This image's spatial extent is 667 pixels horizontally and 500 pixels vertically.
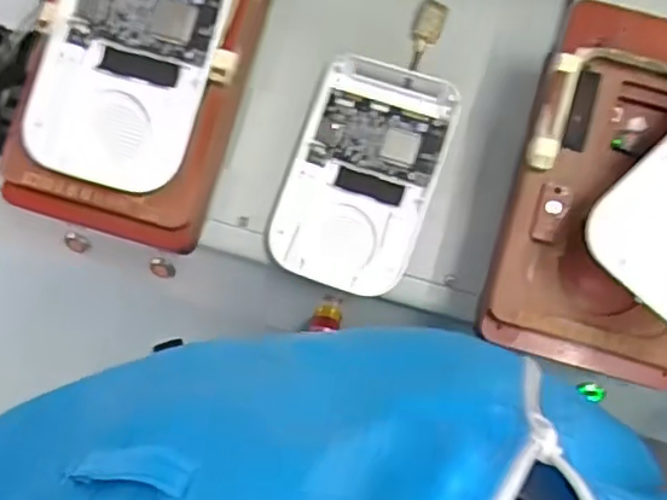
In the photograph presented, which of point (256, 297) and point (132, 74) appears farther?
point (256, 297)

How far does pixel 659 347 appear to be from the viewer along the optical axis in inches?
16.70

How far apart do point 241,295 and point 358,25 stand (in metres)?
0.226

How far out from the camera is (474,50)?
0.535 m

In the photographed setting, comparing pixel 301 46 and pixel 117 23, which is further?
pixel 301 46

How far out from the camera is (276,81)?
0.525 meters

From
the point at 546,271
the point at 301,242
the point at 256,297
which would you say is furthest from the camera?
the point at 256,297

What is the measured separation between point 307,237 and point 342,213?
0.031 meters

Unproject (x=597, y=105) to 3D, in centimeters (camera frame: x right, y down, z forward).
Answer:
(16.8, -9.2, 45.1)

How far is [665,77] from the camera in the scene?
17.70 inches

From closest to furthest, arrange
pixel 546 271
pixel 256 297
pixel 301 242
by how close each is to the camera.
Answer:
pixel 546 271
pixel 301 242
pixel 256 297

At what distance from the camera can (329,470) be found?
0.681 ft

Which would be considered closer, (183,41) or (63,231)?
(183,41)

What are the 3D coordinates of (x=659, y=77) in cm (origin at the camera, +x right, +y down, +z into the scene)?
(20.6, -10.9, 45.0)

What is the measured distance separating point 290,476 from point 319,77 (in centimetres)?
37.3

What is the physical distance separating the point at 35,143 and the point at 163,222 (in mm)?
92

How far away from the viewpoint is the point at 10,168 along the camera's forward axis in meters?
0.437

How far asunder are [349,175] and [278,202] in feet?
0.182

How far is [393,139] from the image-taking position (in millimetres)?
513

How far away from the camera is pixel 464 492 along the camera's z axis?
18.8 cm

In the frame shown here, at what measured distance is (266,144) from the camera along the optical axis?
520 millimetres

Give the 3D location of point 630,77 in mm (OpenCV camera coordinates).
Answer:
(188, -109, 451)

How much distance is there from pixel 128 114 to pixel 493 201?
265 millimetres
